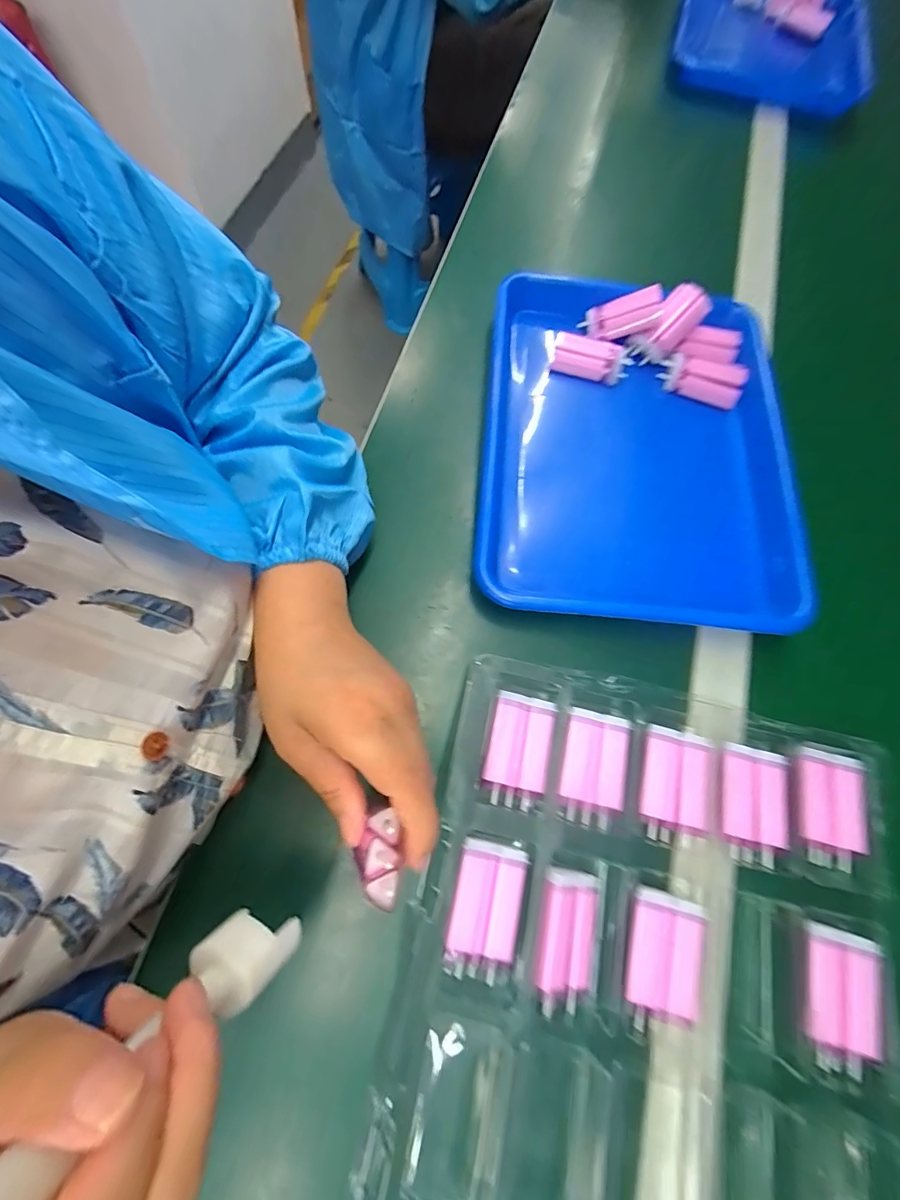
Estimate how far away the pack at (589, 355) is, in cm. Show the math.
Opposite edges: (552, 345), (629, 363)
True size: about 7.3 cm
Size in the image = sqrt((629 - 552)^2 + (363 - 345)^2) = 79 px
Focal length: about 470 px
Depth = focal length * true size / size in the image = 470 * 7.3 / 79 = 43.4 cm
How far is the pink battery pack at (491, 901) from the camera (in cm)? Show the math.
Opposite edges: (500, 844), (473, 976)
True size: about 8.1 cm
Size in the image = sqrt((500 - 473)^2 + (976 - 844)^2) = 135 px
Depth = focal length * true size / size in the image = 470 * 8.1 / 135 = 28.2 cm
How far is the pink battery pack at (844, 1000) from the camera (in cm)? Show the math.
Opposite edges: (851, 933), (851, 1077)
True size: about 8.5 cm
Size in the image = 1077 - 933 = 144 px
Depth = focal length * true size / size in the image = 470 * 8.5 / 144 = 27.7 cm
